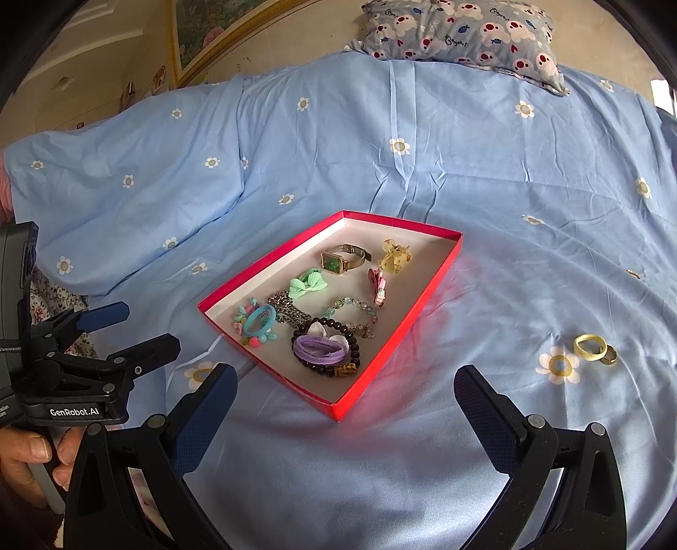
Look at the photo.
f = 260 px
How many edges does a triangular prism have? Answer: A triangular prism has nine edges.
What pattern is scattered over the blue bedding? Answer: It has white daisy-like flowers with yellow centres.
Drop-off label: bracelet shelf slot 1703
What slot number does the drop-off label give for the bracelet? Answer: The label gives slot 1703.
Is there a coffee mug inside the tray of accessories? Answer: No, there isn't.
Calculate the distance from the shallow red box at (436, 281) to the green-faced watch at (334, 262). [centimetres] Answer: About 12.7 centimetres.
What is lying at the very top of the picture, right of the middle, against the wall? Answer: It is a pillow in a printed cover.
